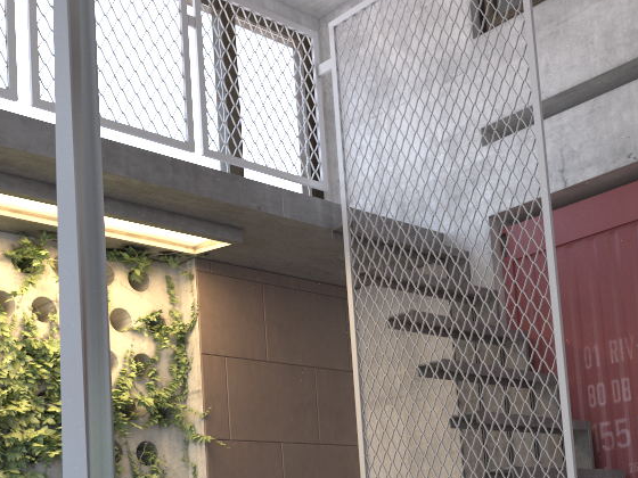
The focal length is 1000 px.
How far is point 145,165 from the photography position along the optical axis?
197 inches

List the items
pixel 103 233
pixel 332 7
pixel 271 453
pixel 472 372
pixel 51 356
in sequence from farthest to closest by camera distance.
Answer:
pixel 332 7
pixel 271 453
pixel 51 356
pixel 472 372
pixel 103 233

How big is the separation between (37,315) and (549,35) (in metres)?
3.32

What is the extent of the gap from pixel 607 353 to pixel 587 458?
0.60 meters

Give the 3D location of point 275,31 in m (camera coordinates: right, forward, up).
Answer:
(-0.28, 7.34, 1.38)

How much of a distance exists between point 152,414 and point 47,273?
96 cm

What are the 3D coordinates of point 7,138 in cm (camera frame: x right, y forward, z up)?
(-131, 456, 40)

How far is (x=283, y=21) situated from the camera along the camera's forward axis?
19.4 ft

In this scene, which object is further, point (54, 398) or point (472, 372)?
point (54, 398)

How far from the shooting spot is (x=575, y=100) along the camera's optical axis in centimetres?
602

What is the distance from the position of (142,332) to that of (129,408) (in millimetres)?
443

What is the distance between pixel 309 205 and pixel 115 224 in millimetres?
1031

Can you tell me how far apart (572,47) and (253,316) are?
7.97ft

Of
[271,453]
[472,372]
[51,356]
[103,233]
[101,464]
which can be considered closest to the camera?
[101,464]

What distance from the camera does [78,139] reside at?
1.93 metres

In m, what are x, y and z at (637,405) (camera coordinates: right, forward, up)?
(1.72, 5.25, -0.88)

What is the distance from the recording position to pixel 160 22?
22.0 ft

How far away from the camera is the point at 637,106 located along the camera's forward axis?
550cm

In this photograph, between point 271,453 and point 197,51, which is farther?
point 271,453

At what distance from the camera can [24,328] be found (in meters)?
5.41

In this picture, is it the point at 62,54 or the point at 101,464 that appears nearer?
the point at 101,464

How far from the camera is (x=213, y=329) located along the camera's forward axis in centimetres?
600

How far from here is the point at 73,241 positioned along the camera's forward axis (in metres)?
1.84
